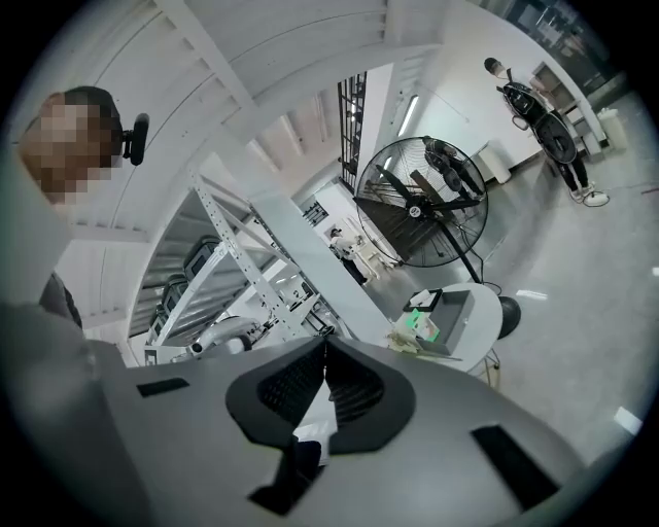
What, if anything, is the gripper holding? Nothing that can be seen
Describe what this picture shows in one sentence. A tilted fisheye view of a white, workshop-like indoor space, with a dark gripper over a grey surface, a large fan, a small table with items on it and a few people around.
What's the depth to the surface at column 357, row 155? about 14.1 feet
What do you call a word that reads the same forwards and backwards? A palindrome
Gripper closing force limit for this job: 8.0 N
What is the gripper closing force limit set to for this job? 8.0 N
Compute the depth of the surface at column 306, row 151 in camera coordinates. about 19.2 feet
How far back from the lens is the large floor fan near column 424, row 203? about 2.5 feet
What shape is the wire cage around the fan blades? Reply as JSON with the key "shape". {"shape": "round"}
